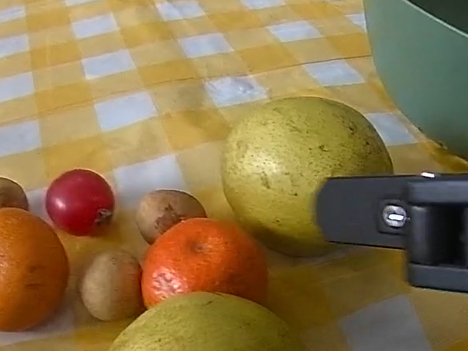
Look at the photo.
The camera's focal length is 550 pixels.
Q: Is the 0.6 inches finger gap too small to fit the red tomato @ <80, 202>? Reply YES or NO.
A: YES
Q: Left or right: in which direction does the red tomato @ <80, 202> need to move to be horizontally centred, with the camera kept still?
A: right
